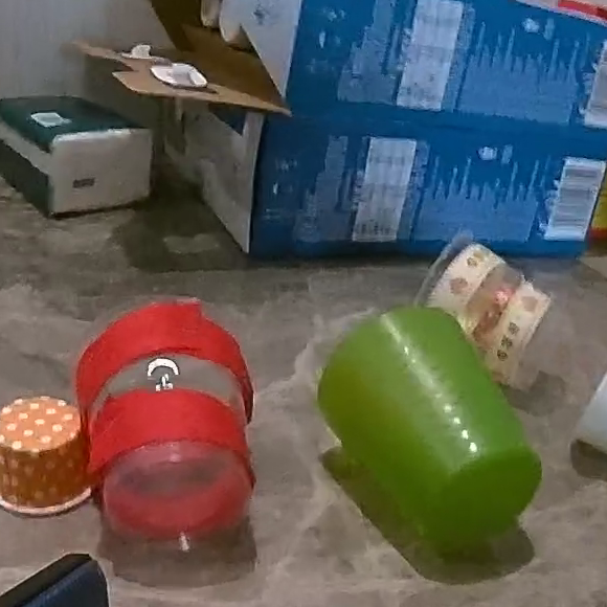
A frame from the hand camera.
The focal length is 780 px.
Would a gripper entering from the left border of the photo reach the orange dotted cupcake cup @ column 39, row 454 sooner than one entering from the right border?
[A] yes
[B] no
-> A
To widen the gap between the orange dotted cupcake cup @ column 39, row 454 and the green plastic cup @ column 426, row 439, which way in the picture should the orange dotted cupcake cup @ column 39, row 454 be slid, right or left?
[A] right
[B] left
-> B
